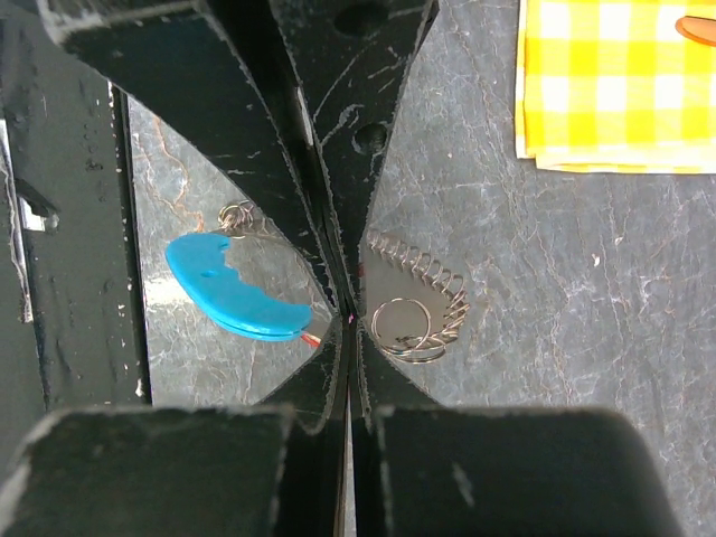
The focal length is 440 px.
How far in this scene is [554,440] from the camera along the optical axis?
0.032 meters

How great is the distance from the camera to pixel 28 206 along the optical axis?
270 mm

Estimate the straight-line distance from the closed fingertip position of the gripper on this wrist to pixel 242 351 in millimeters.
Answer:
186

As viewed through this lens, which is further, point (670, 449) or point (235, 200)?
point (670, 449)

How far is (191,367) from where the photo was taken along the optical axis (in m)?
0.308

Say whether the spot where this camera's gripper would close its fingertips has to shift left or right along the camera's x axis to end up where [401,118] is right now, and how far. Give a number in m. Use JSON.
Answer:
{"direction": "right", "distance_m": 0.034}

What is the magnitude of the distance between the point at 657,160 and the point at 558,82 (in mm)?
109

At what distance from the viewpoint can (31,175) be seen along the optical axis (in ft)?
0.878

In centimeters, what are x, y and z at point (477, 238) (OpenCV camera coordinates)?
(9.2, -2.3, 33.4)

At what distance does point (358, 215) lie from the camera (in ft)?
0.362

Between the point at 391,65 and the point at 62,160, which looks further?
the point at 62,160

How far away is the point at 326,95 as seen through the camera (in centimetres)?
7.5

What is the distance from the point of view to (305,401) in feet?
0.270

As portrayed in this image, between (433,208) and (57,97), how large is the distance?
10.01 inches

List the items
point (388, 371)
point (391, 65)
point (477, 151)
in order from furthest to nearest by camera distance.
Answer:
1. point (477, 151)
2. point (388, 371)
3. point (391, 65)

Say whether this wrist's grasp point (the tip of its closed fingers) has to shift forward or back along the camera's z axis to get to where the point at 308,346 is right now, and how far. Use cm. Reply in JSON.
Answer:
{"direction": "forward", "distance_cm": 17.3}

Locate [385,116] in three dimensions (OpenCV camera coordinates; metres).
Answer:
(0.006, -0.029, 0.083)

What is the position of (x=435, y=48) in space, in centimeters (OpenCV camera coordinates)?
(5.6, -15.5, 30.6)

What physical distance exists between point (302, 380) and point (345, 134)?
2.04 inches

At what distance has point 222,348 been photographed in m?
0.310

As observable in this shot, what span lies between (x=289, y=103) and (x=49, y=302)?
27.4cm

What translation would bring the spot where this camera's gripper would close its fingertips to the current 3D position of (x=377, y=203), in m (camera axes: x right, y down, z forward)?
(0.017, -0.068, 0.166)

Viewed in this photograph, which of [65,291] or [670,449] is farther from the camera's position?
[670,449]

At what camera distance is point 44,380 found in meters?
0.288

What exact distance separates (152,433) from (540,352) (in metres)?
0.373

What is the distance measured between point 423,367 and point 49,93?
12.27 inches

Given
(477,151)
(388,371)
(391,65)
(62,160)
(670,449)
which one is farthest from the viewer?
(670,449)
